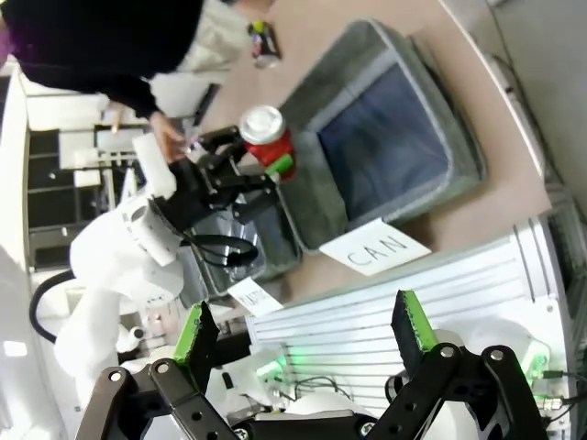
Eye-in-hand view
depth of the point at x=342, y=131 (inches) ... 20
measured depth of the basket near x=316, y=169 (inches) ... 22
the point at x=258, y=379 camera range (inches) ... 38
camera-to-red can near x=267, y=133 distance (inches) ... 14
